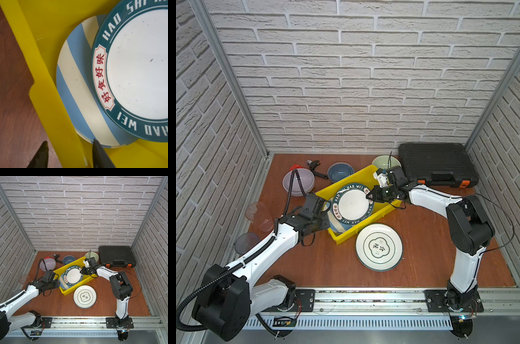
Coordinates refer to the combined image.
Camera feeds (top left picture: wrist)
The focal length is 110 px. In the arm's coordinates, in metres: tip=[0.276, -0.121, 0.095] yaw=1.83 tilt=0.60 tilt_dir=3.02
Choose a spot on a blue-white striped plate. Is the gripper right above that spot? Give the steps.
Blue-white striped plate: at (78, 89)
Spot straight below the gripper: (69, 146)
Error right in the image ≈ 0.029 m
Error up in the image ≈ 0.046 m
Image right, in the arm's axes = (cos(yaw), sin(yaw)) = (cos(1.83), sin(1.83)) = (-0.256, 0.967)
Image up, in the arm's axes = (-sin(yaw), cos(yaw)) = (-0.967, -0.256)
Move = error right × image right + error up × image up = 0.029 × (-0.256, 0.967) + 0.046 × (-0.967, -0.256) = (-0.052, 0.016) m
Goal = tip + move = (0.276, -0.121) + (-0.052, 0.016) = (0.224, -0.105) m
Length of the move = √((-0.052)² + 0.016²) = 0.054 m
Lined up (within 0.02 m)? 0.054 ≥ 0.02, so no
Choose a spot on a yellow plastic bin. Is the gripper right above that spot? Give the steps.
Yellow plastic bin: at (31, 52)
Spot straight below the gripper: (69, 146)
Error right in the image ≈ -0.031 m
Error up in the image ≈ 0.070 m
Image right, in the arm's axes = (cos(yaw), sin(yaw)) = (cos(1.83), sin(1.83)) = (-0.256, 0.967)
Image up, in the arm's axes = (-sin(yaw), cos(yaw)) = (-0.967, -0.256)
Move = error right × image right + error up × image up = -0.031 × (-0.256, 0.967) + 0.070 × (-0.967, -0.256) = (-0.060, -0.048) m
Goal = tip + move = (0.276, -0.121) + (-0.060, -0.048) = (0.216, -0.169) m
Length of the move = √((-0.060)² + (-0.048)²) = 0.077 m
Lined up (within 0.02 m)? 0.077 ≥ 0.02, so no
